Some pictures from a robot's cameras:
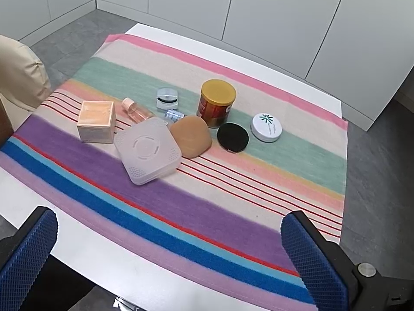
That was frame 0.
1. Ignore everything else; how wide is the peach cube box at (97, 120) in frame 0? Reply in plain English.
The width of the peach cube box at (97, 120) in frame 0 is 5.7 cm.
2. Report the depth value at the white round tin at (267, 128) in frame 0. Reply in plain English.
The estimated depth of the white round tin at (267, 128) in frame 0 from the camera is 44.3 cm.
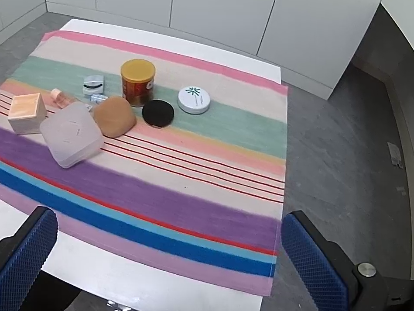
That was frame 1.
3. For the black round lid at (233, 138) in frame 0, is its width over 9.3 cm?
no
